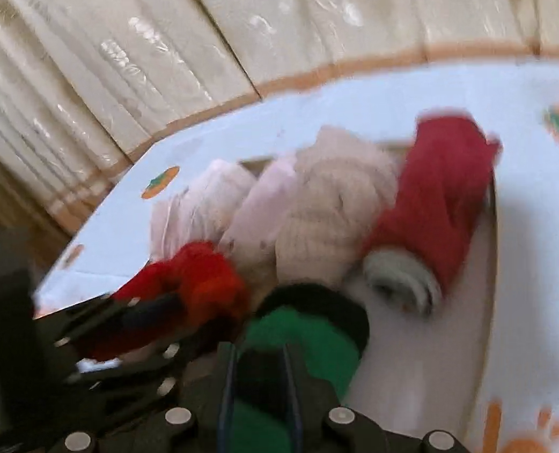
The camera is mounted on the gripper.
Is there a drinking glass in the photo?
No, there is no drinking glass in view.
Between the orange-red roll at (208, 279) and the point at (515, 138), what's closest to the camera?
the orange-red roll at (208, 279)
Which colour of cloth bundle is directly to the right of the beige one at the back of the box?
The dark red one
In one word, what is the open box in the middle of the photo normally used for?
Storage
